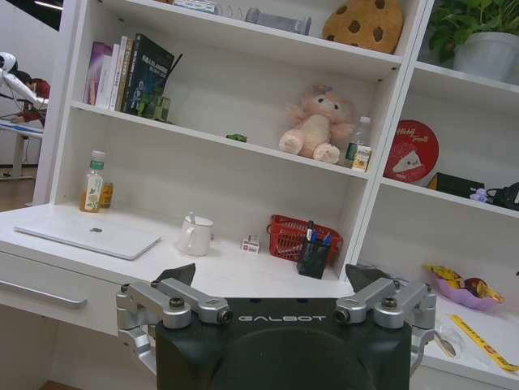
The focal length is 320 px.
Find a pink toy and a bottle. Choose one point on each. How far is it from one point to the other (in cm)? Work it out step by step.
Pink toy: at (323, 121), depth ≈ 107.3 cm
Bottle: at (92, 184), depth ≈ 104.6 cm
Offset in the image plane ≈ 79.7 cm
Depth offset = 107.3 - 104.6 = 2.7 cm
Total distance = sqrt(offset in the image plane^2 + depth offset^2) = sqrt(79.7^2 + 2.7^2) = 79.7 cm
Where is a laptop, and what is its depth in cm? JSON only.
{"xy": [94, 235], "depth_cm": 83.9}
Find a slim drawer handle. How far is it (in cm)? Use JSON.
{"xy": [70, 304], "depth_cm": 69.7}
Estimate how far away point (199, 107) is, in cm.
121.6
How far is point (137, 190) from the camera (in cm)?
127.2
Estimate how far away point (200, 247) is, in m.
0.911
